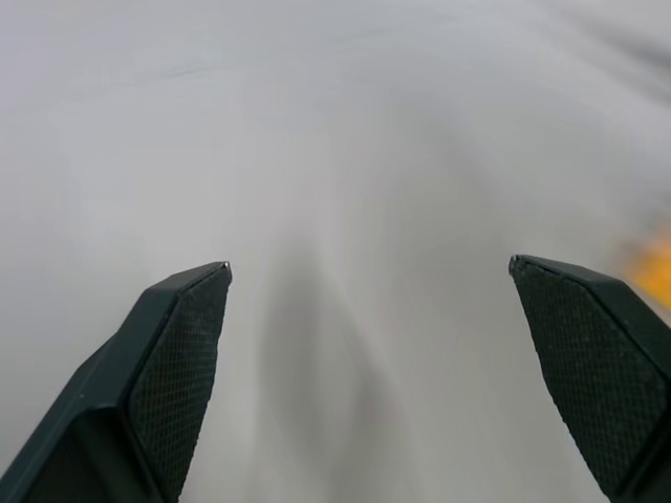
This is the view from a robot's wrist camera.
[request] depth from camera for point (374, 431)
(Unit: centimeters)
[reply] Around 12.8 centimeters
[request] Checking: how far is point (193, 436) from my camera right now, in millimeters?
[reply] Around 74 millimeters
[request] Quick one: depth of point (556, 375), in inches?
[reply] Around 3.1 inches
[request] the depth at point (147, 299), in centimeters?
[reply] Around 7.1 centimeters
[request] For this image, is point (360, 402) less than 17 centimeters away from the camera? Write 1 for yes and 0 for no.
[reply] 1
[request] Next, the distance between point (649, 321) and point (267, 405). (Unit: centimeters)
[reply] Around 10.3 centimeters
